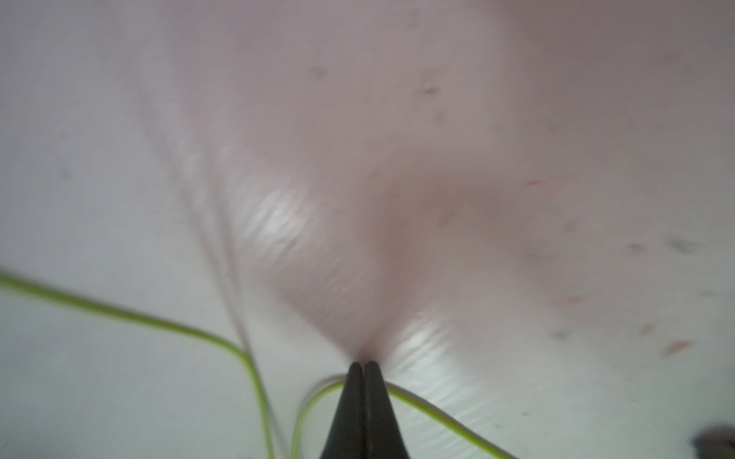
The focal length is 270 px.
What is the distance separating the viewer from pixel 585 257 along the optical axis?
0.079m

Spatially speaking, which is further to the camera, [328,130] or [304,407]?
[304,407]

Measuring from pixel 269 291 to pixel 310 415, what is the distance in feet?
0.181

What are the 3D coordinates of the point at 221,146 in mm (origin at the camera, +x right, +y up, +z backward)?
(-40, 21, -72)

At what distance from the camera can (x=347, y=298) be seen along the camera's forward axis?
0.088m

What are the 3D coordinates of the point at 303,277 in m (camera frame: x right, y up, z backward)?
(-0.020, -0.014, -0.086)

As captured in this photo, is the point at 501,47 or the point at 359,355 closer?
the point at 501,47

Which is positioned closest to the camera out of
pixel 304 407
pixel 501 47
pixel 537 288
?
pixel 501 47

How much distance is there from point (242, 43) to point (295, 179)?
0.032 meters

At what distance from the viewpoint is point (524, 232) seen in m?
0.077

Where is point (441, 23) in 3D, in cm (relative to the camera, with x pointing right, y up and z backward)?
(1.6, 4.3, -6.0)

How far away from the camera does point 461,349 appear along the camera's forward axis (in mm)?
93

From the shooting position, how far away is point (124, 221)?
0.082m

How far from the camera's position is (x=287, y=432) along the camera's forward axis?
0.113 meters

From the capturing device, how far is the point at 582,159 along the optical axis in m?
0.069

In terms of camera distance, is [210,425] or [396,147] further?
[210,425]

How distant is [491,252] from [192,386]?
4.75 inches

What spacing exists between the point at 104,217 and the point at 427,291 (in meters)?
0.102

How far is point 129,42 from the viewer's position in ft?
0.212

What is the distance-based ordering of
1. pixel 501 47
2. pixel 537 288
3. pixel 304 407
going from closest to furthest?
pixel 501 47, pixel 537 288, pixel 304 407

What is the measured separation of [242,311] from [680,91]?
0.425 ft

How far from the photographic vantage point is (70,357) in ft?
0.343
